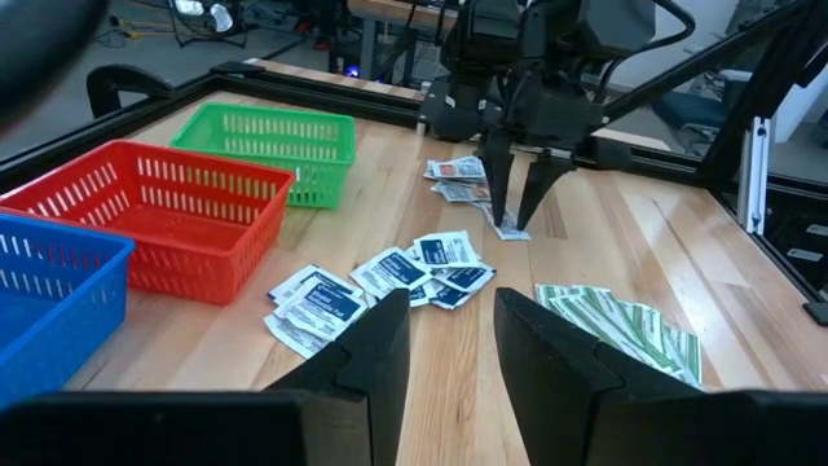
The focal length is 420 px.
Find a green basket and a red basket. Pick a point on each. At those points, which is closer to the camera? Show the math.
Green basket: pixel (298, 141), depth ~ 45.7 cm
Red basket: pixel (194, 205), depth ~ 35.5 cm
Comparison: 35.5 < 45.7
Closer: red basket
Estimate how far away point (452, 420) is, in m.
0.24
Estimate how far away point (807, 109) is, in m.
3.18
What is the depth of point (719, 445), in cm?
3.8
